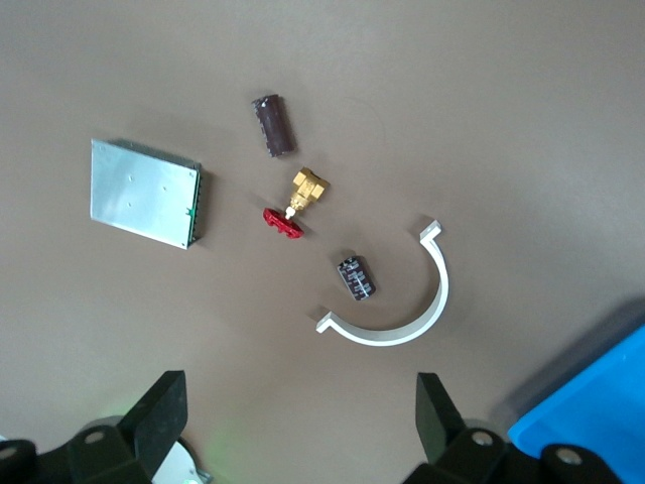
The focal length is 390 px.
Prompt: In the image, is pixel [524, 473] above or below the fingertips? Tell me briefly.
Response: In the image, pixel [524, 473] is below the fingertips.

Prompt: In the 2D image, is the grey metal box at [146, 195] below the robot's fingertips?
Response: No.

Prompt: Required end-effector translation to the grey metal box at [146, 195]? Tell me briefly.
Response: About 199 mm left, 96 mm up and 298 mm forward.

